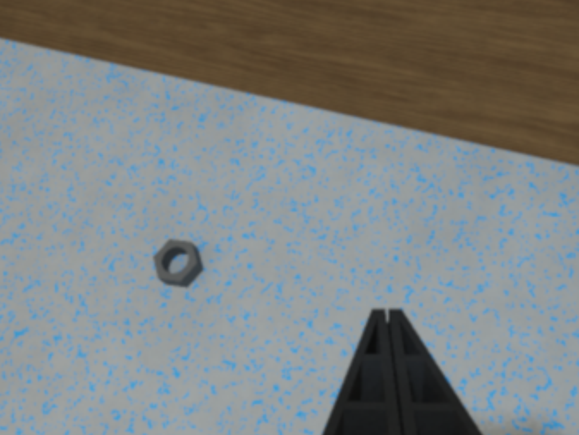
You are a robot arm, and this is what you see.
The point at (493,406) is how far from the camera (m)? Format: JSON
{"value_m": 0.396}
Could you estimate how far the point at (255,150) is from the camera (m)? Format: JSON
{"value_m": 0.489}
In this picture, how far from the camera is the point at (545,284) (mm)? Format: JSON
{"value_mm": 414}
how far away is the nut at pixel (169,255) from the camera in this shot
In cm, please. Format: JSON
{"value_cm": 46.4}
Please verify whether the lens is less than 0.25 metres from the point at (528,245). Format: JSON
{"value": false}
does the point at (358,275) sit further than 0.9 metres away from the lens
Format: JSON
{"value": false}
